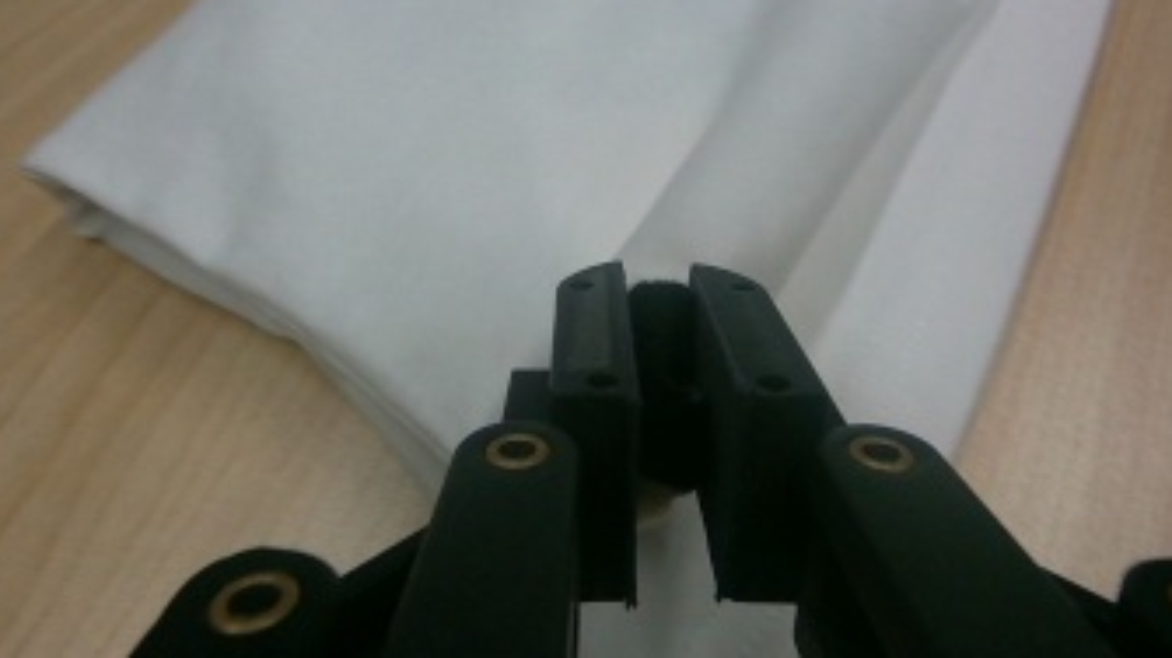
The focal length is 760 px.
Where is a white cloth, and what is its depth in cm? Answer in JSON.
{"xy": [551, 61], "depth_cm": 17.3}
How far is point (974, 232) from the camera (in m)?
0.135
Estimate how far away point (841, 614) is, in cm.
6.5
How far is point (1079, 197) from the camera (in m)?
0.146
